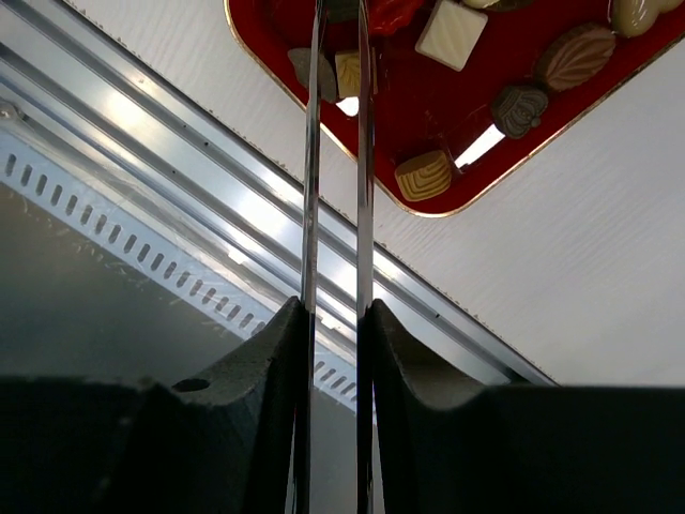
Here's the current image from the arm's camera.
1. Report the depth value at the metal rail at <161, 139>. In cm, please. Number only.
25.5
2. Report the depth value at the surface at <469, 332>. In cm, please. Number only.
29.9
3. Report the depth value at the surface at <556, 317>. In cm, please. Number only.
28.5
4. Report the depth value at the surface at <230, 165>. In cm, please. Number only.
25.8
5. Report the depth value at the surface at <667, 28>. In cm, please. Number only.
18.7
